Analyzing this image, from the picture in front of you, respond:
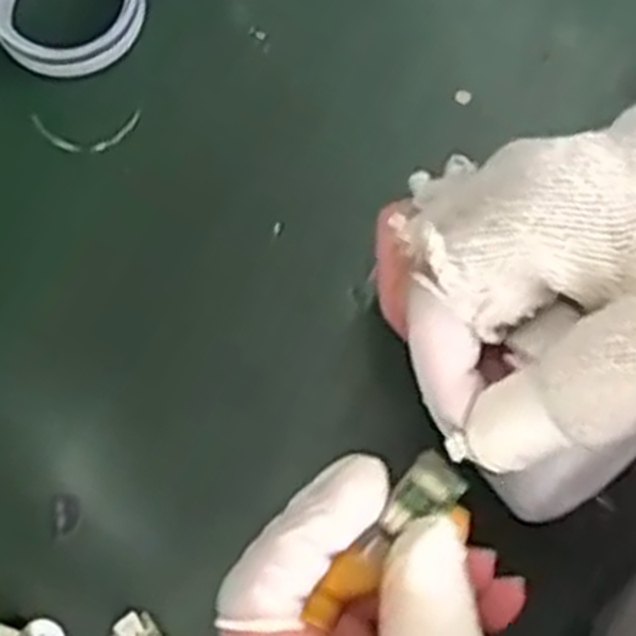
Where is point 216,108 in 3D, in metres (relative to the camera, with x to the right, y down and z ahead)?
(-0.040, -0.082, 0.411)

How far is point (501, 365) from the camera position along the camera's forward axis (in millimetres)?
300

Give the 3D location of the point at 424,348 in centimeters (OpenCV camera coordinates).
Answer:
(2.9, 0.8, 29.1)

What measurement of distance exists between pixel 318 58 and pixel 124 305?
123 millimetres

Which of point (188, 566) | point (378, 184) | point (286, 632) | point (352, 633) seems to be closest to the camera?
point (286, 632)

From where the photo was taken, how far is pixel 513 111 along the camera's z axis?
40.6cm

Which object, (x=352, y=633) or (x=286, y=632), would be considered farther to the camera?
(x=352, y=633)

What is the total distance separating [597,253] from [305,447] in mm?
137

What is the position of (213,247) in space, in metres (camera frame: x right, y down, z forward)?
(-0.038, -0.026, 0.394)

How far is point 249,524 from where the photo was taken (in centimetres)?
36.4

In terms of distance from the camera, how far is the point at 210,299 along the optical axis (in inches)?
15.34

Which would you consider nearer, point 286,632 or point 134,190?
point 286,632

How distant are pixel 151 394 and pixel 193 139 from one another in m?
0.099

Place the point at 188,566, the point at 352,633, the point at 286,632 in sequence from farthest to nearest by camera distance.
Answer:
the point at 188,566 → the point at 352,633 → the point at 286,632

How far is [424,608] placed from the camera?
26.9 cm

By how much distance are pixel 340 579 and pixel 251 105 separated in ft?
0.643

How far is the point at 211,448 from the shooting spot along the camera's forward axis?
14.66 inches

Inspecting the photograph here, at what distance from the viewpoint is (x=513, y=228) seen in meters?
0.274

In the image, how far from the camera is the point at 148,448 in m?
0.373

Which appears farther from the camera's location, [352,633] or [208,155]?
[208,155]

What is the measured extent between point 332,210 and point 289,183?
0.065 ft

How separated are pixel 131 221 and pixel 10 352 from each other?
63mm

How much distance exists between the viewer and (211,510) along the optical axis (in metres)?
0.365
